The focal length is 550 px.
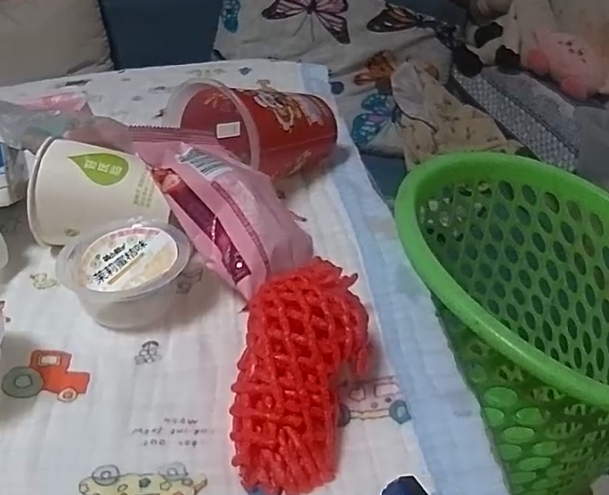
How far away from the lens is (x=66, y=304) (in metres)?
0.285

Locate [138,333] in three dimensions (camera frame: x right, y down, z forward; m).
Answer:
(-0.085, 0.044, 0.270)

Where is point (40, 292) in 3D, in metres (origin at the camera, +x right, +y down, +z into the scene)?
(-0.153, 0.024, 0.292)

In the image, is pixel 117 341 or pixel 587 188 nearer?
pixel 117 341

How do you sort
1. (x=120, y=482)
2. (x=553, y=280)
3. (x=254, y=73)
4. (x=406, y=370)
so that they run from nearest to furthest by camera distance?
(x=120, y=482)
(x=406, y=370)
(x=553, y=280)
(x=254, y=73)

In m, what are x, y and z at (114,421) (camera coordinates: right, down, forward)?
(-0.082, 0.076, 0.221)

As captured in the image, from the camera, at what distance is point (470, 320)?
275mm

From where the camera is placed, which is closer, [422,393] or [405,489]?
[405,489]

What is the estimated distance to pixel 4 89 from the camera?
2.142 feet

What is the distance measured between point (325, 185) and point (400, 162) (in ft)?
2.618

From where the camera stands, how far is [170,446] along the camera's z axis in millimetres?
214

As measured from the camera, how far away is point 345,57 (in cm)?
127.7

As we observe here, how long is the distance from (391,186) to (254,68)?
482 mm

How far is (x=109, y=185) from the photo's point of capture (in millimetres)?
293

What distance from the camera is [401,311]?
29.6 cm

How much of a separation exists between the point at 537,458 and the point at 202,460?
21.8cm

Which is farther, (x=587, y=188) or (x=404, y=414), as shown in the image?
(x=587, y=188)

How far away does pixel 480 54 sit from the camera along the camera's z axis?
130.8 centimetres

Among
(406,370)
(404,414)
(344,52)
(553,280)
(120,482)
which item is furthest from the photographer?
(344,52)

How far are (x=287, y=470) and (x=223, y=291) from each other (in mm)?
125

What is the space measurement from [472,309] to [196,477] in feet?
0.535

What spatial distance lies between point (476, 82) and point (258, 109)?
1142mm

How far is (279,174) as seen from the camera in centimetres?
37.6
